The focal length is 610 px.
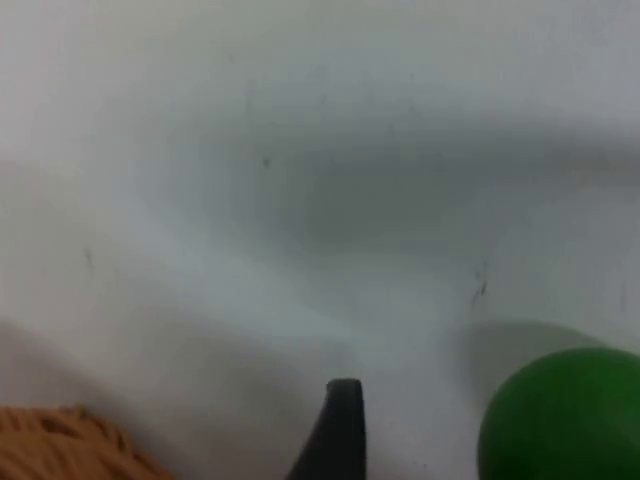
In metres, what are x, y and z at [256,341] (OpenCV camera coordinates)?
(-0.018, 0.024, 0.166)

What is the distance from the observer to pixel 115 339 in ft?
0.601

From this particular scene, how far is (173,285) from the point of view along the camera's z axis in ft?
0.568

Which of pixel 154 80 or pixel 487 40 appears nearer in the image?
pixel 487 40

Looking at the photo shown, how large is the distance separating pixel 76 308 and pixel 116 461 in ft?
0.158

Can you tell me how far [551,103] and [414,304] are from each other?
0.054 metres

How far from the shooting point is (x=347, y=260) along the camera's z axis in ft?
0.502

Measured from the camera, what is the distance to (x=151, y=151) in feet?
0.557

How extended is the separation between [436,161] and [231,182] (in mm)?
54

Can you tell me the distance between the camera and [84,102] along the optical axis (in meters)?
0.176

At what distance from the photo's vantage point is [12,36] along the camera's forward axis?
0.598 feet

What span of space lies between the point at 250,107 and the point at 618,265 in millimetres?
94

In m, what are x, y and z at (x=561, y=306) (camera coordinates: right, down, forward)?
(0.052, 0.012, 0.136)

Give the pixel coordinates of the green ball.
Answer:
(565, 418)

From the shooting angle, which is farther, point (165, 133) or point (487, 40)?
point (165, 133)

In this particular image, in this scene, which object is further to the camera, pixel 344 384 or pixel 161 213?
pixel 161 213

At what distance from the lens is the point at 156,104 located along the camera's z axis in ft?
0.549

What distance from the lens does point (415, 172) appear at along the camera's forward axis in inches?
5.67
